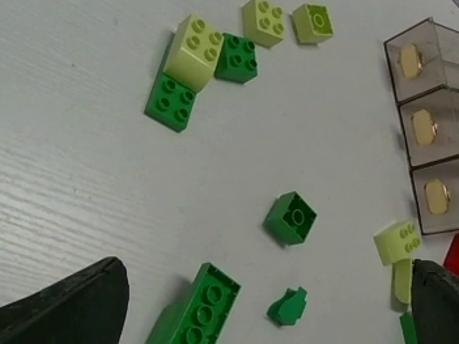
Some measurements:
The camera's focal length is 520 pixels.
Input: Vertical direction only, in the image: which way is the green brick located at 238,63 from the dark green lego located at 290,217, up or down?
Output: up
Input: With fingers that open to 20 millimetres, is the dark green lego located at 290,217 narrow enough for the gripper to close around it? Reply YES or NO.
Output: NO
